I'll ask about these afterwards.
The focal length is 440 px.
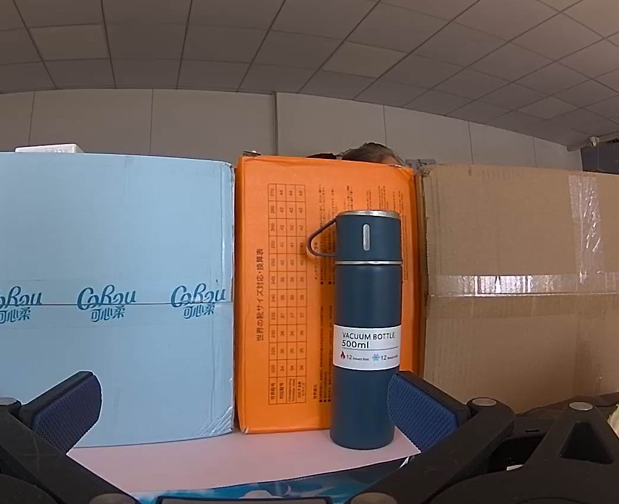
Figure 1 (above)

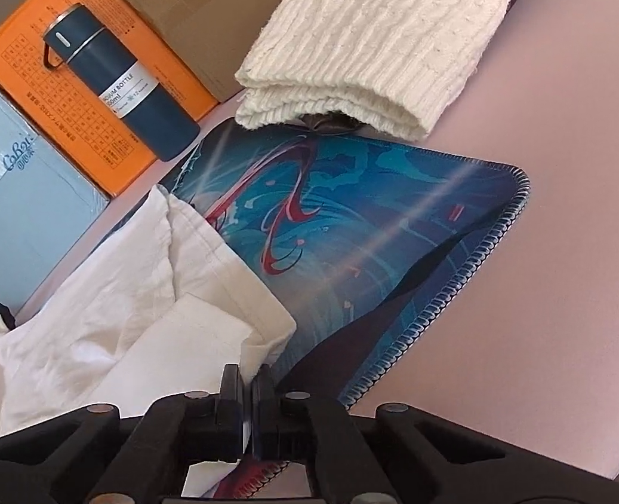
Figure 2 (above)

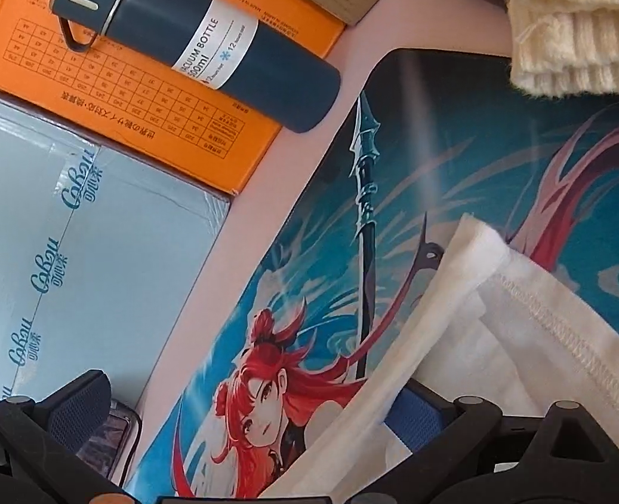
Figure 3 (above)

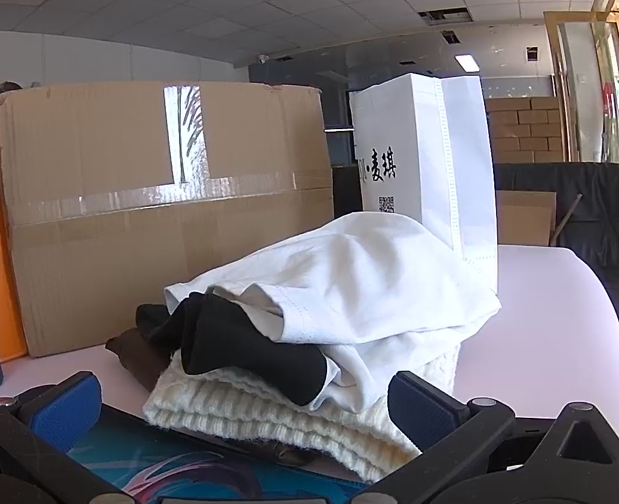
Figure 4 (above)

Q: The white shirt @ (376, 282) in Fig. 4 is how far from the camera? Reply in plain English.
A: 11.8 inches from the camera.
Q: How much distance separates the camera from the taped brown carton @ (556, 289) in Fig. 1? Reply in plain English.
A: 18.0 inches, roughly.
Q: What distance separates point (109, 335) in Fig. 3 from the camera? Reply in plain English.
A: Close to 16.3 inches.
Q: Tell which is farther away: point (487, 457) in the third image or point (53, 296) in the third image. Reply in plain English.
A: Point (53, 296) in the third image is more distant.
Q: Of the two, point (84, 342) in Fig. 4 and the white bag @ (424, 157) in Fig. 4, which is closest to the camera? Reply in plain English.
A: Should be point (84, 342) in Fig. 4.
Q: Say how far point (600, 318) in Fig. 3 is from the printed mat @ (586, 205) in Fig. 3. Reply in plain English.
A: 1.6 inches or so.
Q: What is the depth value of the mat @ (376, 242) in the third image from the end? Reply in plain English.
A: 7.8 inches or so.
